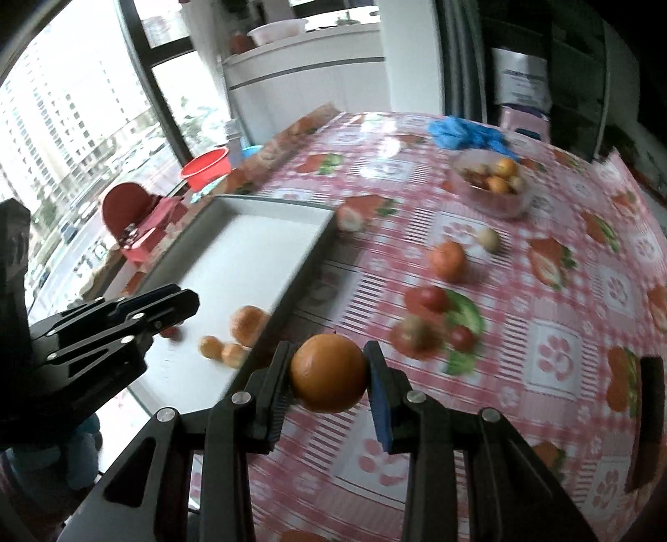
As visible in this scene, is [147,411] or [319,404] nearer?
[319,404]

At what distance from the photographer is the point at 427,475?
0.144 feet

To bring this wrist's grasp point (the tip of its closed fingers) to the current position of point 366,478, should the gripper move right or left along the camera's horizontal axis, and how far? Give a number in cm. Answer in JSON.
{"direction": "right", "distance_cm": 2.9}

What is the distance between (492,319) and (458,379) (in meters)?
0.069

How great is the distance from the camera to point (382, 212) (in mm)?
314

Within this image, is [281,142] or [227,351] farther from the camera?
[281,142]

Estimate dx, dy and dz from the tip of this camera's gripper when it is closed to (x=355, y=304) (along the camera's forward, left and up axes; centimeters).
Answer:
(11.4, -2.6, 1.8)

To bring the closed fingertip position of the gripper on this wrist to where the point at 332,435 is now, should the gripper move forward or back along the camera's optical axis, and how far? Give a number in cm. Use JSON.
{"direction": "forward", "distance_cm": 4.8}

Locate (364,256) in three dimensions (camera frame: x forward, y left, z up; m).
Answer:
(0.277, -0.041, 0.031)

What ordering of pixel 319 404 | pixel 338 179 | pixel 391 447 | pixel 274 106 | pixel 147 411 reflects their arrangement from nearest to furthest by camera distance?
pixel 391 447 < pixel 319 404 < pixel 147 411 < pixel 338 179 < pixel 274 106

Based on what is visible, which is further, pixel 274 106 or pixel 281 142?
pixel 274 106

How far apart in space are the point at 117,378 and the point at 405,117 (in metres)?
0.686

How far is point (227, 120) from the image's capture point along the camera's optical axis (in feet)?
4.809

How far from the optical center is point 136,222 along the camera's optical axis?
3.400ft

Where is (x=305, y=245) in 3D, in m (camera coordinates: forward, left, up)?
(0.301, 0.025, 0.047)

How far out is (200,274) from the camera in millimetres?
309

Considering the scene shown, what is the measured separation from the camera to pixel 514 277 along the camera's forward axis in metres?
0.219

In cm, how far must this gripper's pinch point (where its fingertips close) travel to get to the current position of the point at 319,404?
4.0

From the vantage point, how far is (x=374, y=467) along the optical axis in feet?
0.508

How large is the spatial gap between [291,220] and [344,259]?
102 millimetres

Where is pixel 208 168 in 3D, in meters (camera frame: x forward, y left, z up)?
(1.243, 0.675, 0.664)

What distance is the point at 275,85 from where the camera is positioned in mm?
1243

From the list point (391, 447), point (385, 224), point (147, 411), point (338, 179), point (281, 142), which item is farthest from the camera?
point (281, 142)

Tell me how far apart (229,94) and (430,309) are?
6.441 ft

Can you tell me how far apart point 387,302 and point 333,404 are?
0.521 feet

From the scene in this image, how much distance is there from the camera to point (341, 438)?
0.174m

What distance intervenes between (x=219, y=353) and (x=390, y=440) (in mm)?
208
